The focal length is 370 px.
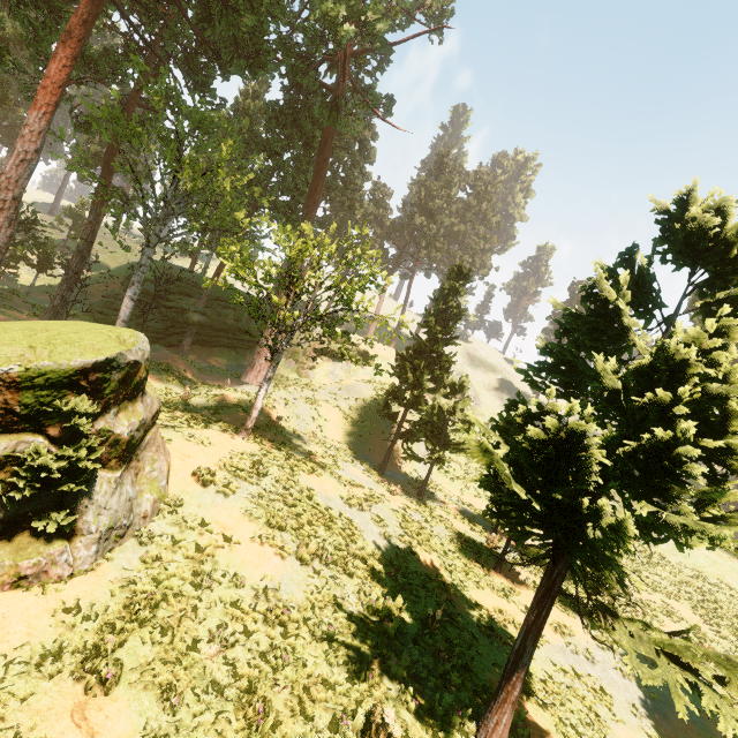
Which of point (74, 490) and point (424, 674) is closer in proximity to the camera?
point (74, 490)

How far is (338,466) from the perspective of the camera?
22.0 m

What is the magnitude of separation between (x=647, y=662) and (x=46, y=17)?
4236cm

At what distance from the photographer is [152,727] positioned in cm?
601

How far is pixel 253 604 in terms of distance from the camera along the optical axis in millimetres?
9156

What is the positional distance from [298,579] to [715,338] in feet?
36.1

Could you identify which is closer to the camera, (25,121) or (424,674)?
(424,674)

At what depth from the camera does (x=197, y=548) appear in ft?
32.3

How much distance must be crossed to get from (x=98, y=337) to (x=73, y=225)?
204 ft

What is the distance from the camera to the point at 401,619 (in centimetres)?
1118

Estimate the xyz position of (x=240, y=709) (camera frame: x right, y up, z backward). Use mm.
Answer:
(-2387, -6327, -6852)

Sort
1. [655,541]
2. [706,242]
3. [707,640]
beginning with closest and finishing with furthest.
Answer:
1. [706,242]
2. [655,541]
3. [707,640]

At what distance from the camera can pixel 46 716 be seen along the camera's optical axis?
218 inches

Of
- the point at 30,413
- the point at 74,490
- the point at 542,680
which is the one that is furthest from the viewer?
the point at 542,680

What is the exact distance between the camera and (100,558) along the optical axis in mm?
8344

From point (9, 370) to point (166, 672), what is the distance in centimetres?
622

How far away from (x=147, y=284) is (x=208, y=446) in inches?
1128

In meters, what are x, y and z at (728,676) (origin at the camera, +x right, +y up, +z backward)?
(6.46, -5.53, -6.64)

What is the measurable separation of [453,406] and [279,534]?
15.6m

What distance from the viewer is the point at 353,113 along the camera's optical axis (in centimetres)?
2494

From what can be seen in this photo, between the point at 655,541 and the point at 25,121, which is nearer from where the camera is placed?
the point at 655,541

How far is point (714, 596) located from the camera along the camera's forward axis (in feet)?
81.7

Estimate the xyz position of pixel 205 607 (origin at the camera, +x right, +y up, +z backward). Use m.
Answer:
(-3.80, -5.54, -8.59)
